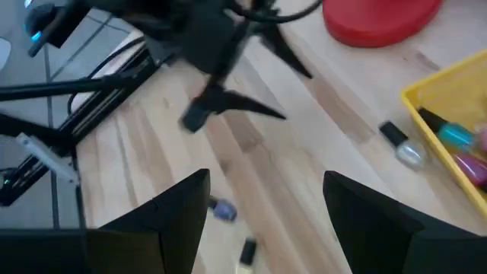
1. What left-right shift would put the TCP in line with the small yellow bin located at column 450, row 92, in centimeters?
20.9 centimeters right.
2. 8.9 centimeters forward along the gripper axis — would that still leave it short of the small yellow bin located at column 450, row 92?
Yes.
